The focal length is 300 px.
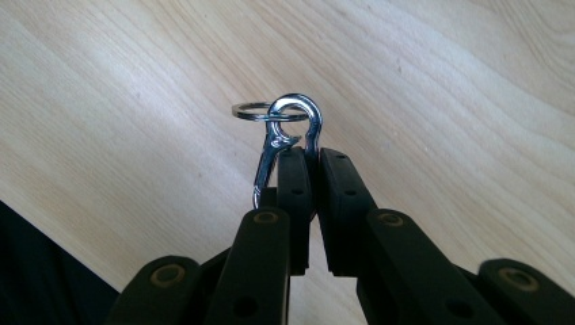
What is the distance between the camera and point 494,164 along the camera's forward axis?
167 millimetres

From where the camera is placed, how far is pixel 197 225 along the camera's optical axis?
17.7cm

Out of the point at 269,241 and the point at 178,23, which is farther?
the point at 178,23

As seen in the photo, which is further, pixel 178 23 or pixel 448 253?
pixel 448 253

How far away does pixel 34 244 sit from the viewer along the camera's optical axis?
19.4 centimetres

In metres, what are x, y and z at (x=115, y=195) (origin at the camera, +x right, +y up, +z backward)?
(-0.101, -0.020, -0.174)

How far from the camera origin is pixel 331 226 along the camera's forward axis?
0.261 ft

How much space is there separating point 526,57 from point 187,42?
18.1 cm

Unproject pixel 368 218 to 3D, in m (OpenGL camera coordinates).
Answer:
(0.020, -0.014, -0.073)

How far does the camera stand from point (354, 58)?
0.517 feet

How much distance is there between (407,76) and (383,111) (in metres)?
0.02

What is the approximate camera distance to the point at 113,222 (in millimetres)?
177

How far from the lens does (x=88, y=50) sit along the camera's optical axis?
15.8 centimetres

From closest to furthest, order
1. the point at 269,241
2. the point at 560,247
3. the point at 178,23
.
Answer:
the point at 269,241
the point at 178,23
the point at 560,247

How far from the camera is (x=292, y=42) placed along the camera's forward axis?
0.16 metres

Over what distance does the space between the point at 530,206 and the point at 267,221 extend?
180mm

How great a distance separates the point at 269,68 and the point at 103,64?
90 mm

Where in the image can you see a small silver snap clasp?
[288, 127]
